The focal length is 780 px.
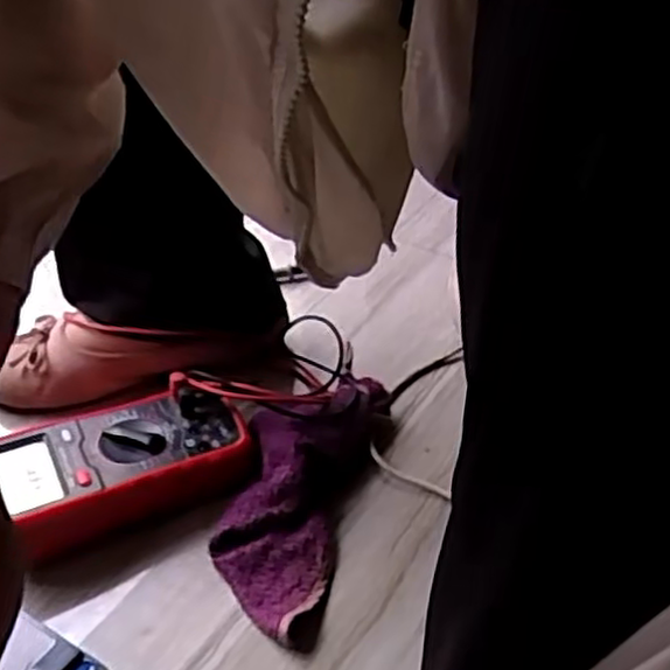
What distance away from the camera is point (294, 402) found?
1.996 feet

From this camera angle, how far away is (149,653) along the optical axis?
501 millimetres

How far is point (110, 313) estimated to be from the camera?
597mm

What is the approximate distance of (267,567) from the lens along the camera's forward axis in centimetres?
52.3

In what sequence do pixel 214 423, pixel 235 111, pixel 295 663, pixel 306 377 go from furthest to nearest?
pixel 306 377 → pixel 214 423 → pixel 295 663 → pixel 235 111

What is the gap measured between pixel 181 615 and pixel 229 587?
1.36 inches

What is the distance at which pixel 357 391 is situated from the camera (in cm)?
61.4

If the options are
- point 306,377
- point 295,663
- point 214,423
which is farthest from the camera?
point 306,377

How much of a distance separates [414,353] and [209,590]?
0.284 meters

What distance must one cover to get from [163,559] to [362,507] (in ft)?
0.463

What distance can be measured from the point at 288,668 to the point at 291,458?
14.3cm

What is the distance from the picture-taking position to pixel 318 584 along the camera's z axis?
515 mm

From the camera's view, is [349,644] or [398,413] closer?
[349,644]

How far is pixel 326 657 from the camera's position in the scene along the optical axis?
1.574 ft

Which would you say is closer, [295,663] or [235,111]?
[235,111]

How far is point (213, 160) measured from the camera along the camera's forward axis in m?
0.351

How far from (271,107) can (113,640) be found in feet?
1.219

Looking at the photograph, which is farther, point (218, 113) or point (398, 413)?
point (398, 413)

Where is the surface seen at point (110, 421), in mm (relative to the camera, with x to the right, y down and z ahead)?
(-163, 65, 593)

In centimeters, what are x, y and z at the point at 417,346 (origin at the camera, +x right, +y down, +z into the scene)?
(7.6, 1.1, 71.2)

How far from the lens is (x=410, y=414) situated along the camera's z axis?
0.641m

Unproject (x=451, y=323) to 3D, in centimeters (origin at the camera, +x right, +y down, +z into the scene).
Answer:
(10.8, -1.0, 71.9)

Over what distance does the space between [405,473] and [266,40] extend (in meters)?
0.396
